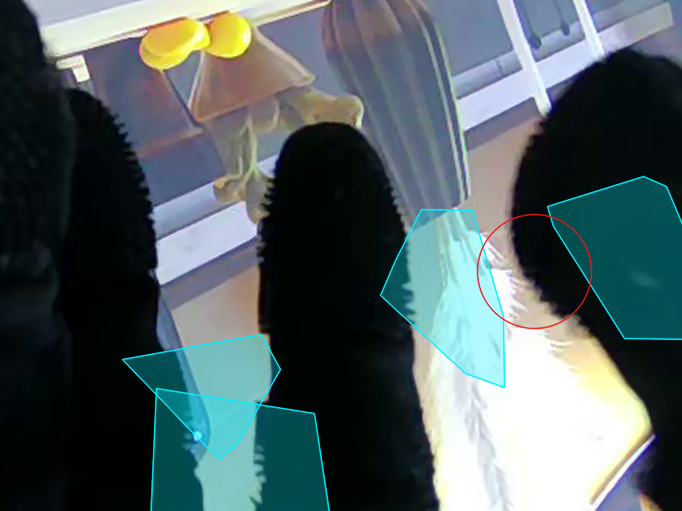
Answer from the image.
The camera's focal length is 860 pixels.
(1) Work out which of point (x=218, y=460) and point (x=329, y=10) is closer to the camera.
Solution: point (x=218, y=460)
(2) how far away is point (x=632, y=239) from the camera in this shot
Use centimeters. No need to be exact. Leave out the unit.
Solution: 8
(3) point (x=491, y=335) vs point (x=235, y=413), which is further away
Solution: point (x=491, y=335)
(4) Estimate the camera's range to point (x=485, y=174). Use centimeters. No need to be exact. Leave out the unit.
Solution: 78
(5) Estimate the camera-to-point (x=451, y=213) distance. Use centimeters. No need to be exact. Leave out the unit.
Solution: 74
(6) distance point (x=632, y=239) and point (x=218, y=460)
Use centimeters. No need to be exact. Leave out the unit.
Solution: 48
